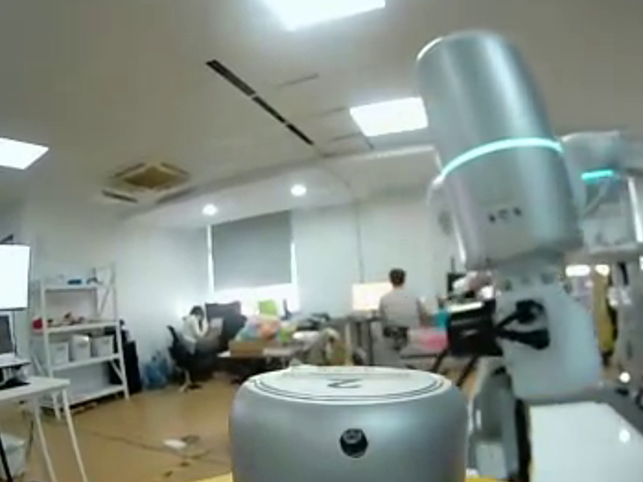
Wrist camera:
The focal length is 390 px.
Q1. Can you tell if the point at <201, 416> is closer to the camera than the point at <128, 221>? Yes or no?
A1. Yes

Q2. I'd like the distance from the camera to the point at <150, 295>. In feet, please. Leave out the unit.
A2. 16.9

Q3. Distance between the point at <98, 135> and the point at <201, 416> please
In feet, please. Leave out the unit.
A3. 9.1

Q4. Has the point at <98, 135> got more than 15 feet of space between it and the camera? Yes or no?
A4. No

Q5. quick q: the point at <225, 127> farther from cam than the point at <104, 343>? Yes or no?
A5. No

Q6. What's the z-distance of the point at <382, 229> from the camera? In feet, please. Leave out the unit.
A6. 16.3

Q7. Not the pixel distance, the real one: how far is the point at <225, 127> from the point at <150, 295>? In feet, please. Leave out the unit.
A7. 9.6

